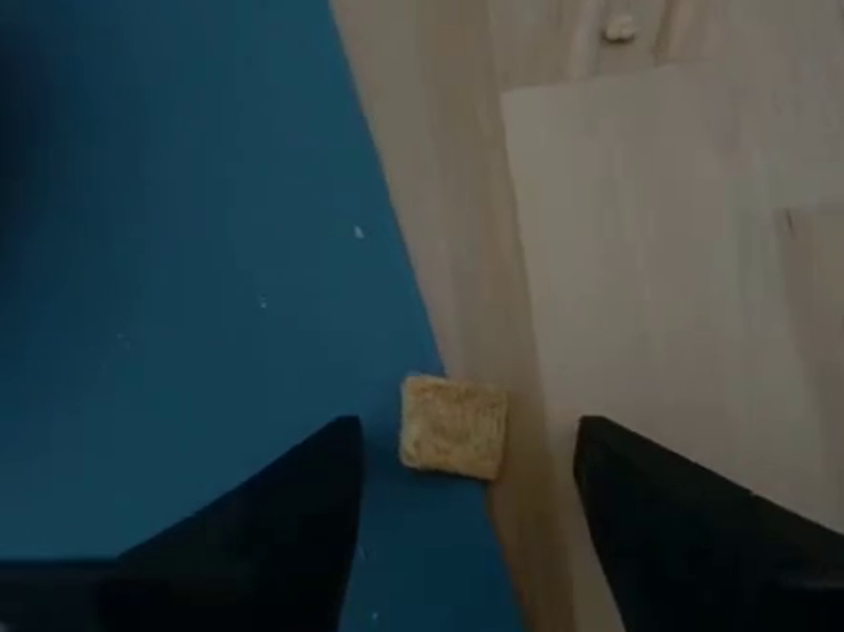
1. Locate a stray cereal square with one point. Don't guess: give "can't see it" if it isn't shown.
(451,422)
